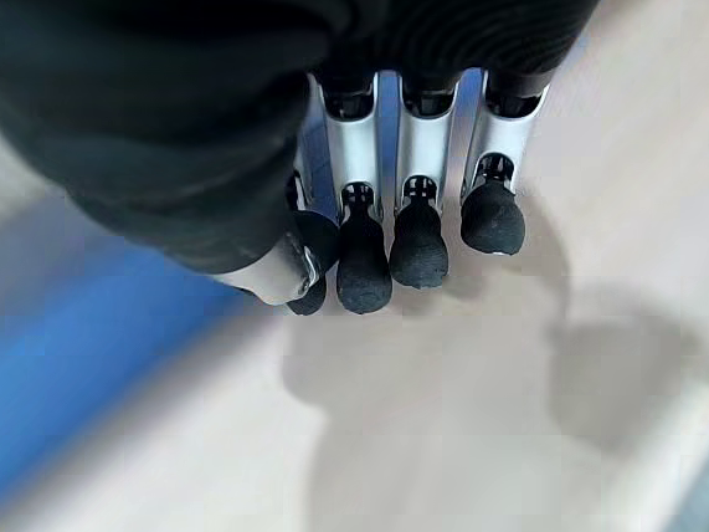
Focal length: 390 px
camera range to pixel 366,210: 5 inches
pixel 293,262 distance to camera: 4 inches
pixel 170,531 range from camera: 5 inches
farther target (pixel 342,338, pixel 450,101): pixel 342,338
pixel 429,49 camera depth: 3 inches
